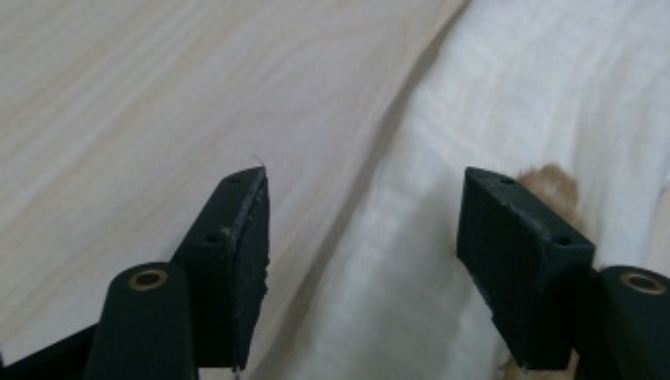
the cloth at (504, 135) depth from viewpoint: 14.1 centimetres
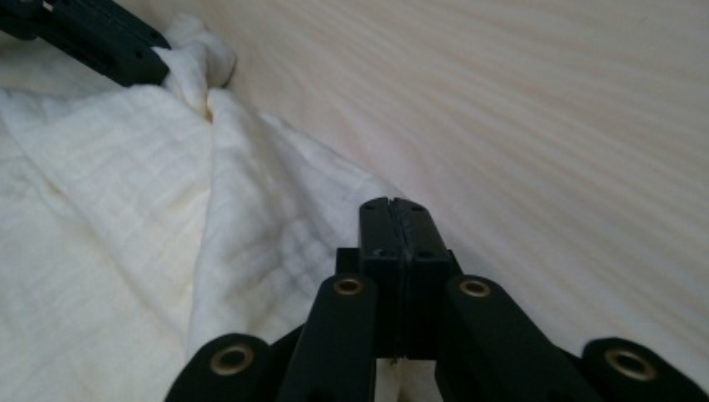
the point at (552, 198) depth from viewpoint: 12.7 centimetres
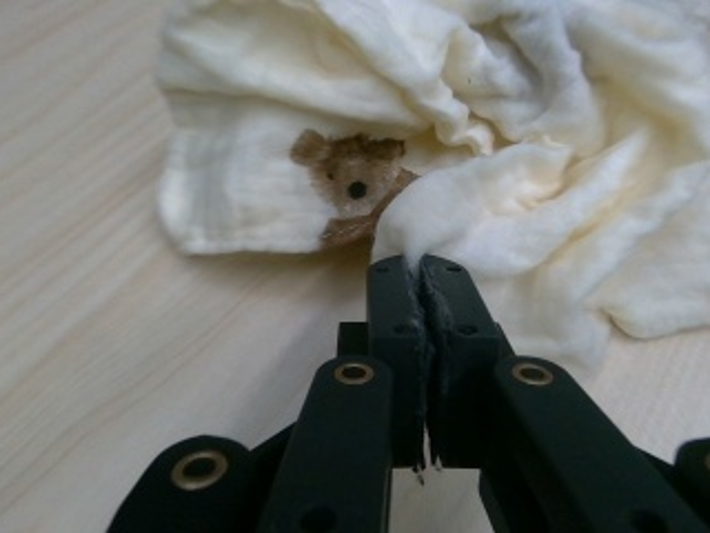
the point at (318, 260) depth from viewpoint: 14.2 centimetres
